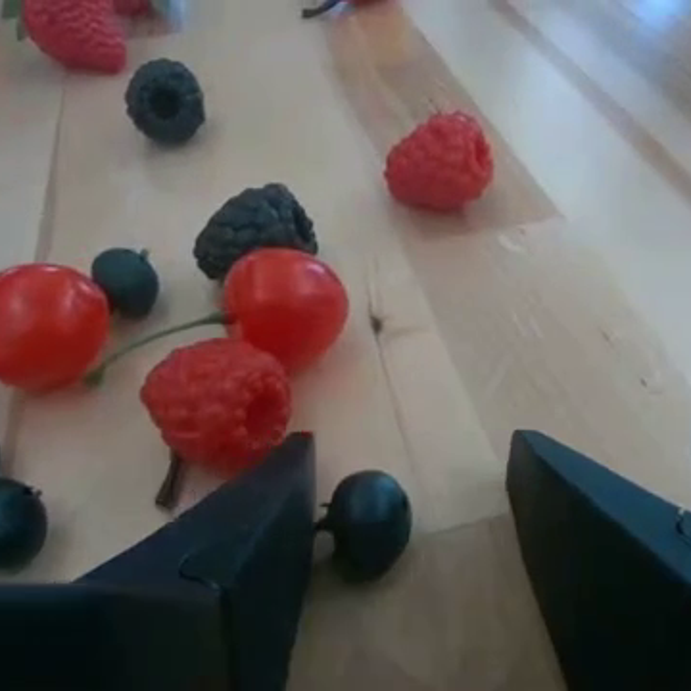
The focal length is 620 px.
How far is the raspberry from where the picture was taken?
About 102 millimetres.

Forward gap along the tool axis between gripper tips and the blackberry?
I'd say 36 millimetres.

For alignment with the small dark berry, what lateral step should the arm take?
For the small dark berry: 10 millimetres left.

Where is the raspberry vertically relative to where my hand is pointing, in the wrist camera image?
I'd say 14 millimetres up.

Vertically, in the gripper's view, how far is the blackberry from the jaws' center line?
A correction of 36 millimetres up.

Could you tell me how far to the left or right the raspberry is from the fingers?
About 35 millimetres left, I think.

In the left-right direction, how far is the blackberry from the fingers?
33 millimetres left or so.

